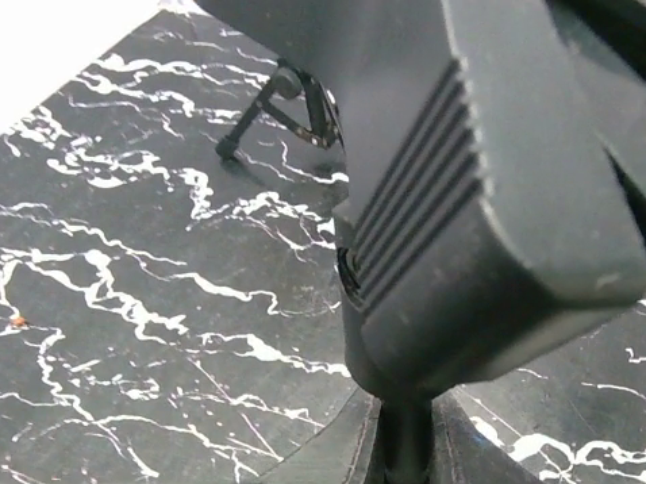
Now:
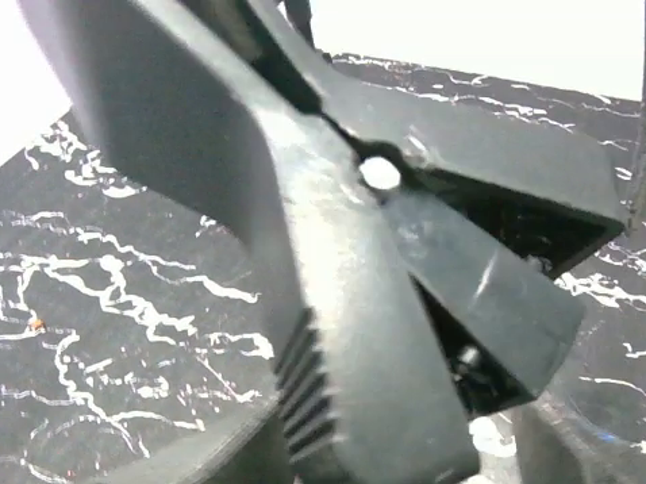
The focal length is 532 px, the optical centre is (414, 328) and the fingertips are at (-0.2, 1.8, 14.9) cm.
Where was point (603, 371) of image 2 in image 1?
[605, 376]
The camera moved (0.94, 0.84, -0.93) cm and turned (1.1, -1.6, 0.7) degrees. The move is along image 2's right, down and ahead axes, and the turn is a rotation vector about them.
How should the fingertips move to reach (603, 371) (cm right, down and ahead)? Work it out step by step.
Match in image 1: (605, 376)
Lens distortion: small
Corrected for the turn = (605, 376) rotated by (-1.1, 1.6, -0.7) degrees = (623, 384)
Shift in x = 623 − 603 = 20 px
Pixels from centre = 623 − 414 = 209 px
Depth = (focal length × move right − pixels from centre × move ahead) ÷ shift = (532 × 0.94 − 209 × (-0.93)) ÷ 20 = (500.08 − (-194.37)) ÷ 20 = 694.45 ÷ 20 = 34.7 cm
Right of the camera = (x − centre x) × depth ÷ focal length = (603 − 414) × 34.7 ÷ 532 = 12.3 cm
Down from the camera = (y − centre y) × depth ÷ focal length = (371 − 328) × 34.7 ÷ 532 = 2.8 cm
From the fingertips = (right, down, depth) − fingertips = (12.3, 2.8, 34.7) − (-0.2, 1.8, 14.9) = (12.5, 1.0, 19.8) cm
Between the fingers? no
